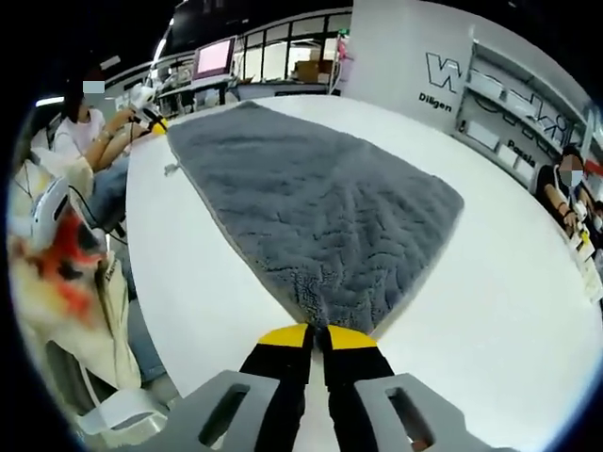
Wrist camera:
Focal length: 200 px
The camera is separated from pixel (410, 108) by 2021mm.
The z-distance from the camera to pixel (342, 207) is 200mm.
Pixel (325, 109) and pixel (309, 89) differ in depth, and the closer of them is pixel (325, 109).
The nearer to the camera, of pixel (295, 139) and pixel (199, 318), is pixel (199, 318).
